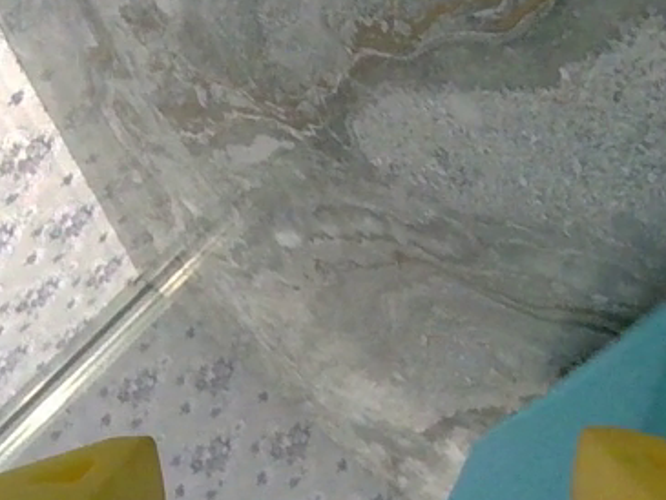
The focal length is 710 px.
Prompt: Which of the spot at pixel (177, 274) and the spot at pixel (519, 261) is at the greater distance from the camera? Reply in plain English.
Response: The spot at pixel (177, 274) is more distant.

Prompt: What's the distance to the spot at pixel (39, 53) from the camera position? A rough figure will do. Reply in plain English.
Response: I'd estimate 45cm.

Prompt: What distance is the spot at pixel (484, 199) from the camera at? A rough figure will do. Reply in plain English.
Response: 22cm from the camera.

